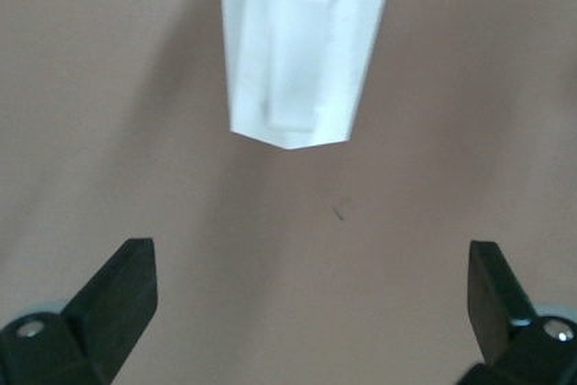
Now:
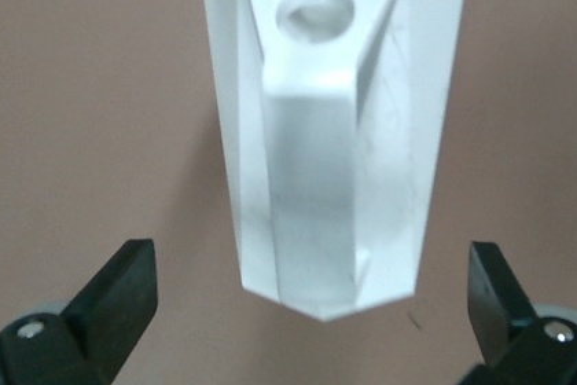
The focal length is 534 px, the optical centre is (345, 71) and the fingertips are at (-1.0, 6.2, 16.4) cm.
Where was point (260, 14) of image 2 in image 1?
out of view
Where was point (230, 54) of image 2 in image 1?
out of view
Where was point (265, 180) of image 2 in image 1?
[261, 54]
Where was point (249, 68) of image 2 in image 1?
out of view
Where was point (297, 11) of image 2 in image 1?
out of view
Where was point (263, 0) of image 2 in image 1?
out of view
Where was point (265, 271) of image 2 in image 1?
[252, 116]
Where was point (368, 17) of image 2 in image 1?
out of view
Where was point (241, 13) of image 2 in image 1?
out of view
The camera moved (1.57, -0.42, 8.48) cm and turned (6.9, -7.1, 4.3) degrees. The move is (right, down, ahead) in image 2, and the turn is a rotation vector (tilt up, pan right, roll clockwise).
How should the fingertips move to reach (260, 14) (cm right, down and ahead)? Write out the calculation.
In image 1: out of view, so can't triangulate
Depth ~ 14.7 cm
Right of the camera = (x - centre x) * depth / focal length = (260 - 345) * 14.7 / 534 = -2.3 cm
Down from the camera = (y - centre y) * depth / focal length = (14 - 71) * 14.7 / 534 = -1.6 cm
Offset = (right, down, depth) - fingertips = (-2.3, -1.6, 14.7) - (-1.0, 6.2, 16.4) = (-1.3, -7.8, -1.7) cm
Would the fingertips close on that exact spot? no
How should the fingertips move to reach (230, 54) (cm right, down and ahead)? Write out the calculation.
In image 1: out of view, so can't triangulate
Depth ~ 16.6 cm
Right of the camera = (x - centre x) * depth / focal length = (230 - 345) * 16.6 / 534 = -3.6 cm
Down from the camera = (y - centre y) * depth / focal length = (54 - 71) * 16.6 / 534 = -0.5 cm
Offset = (right, down, depth) - fingertips = (-3.6, -0.5, 16.6) - (-1.0, 6.2, 16.4) = (-2.6, -6.7, 0.2) cm
Would the fingertips close on that exact spot? no
